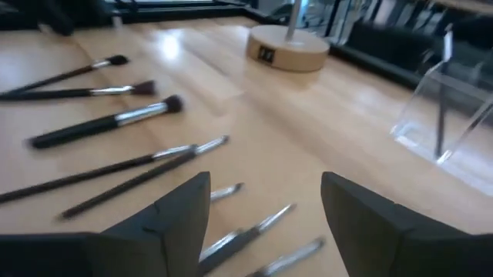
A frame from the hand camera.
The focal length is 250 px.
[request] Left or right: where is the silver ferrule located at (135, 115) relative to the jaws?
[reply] left
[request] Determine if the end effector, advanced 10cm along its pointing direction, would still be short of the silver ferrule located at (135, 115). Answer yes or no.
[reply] Yes.
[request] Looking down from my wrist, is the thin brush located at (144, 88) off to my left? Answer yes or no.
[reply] Yes.
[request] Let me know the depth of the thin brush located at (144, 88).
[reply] Approximately 28.9cm.
